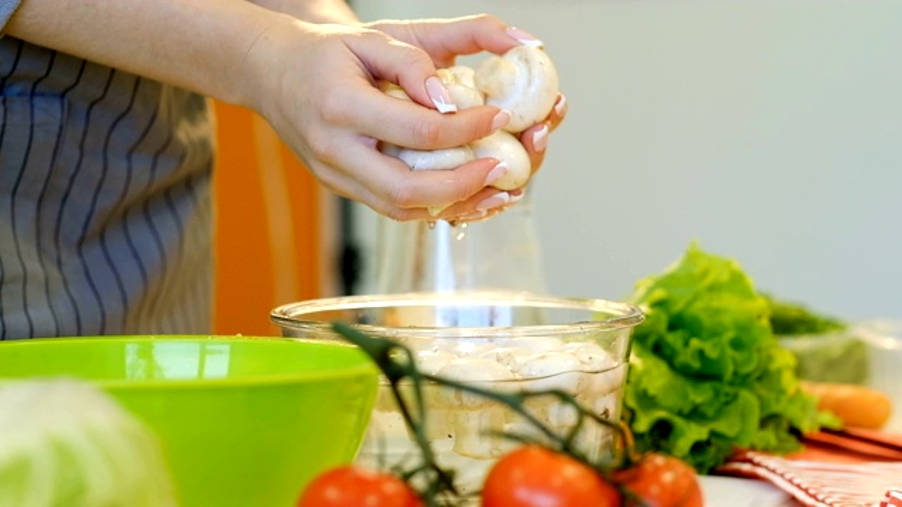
(1) Width of the carrot at (851, 403) greater than 0.044 m? Return a boolean.
Solution: False
(2) how wide is the green lettuce, more than 0.084 m? Return a boolean.
Solution: True
(3) Longest visible extent of the mushroom cap at (431, 157)? Tell me briefly.
Solution: Probably 0.05 m.
(4) Give me the longest visible dimension of the glass bowl at (485, 362). Tell me briefly.
Solution: Estimated 0.19 m.
(5) Could you estimate how far the carrot at (851, 403) is from the camera? Tell me briefly.
Solution: 1.50 m.
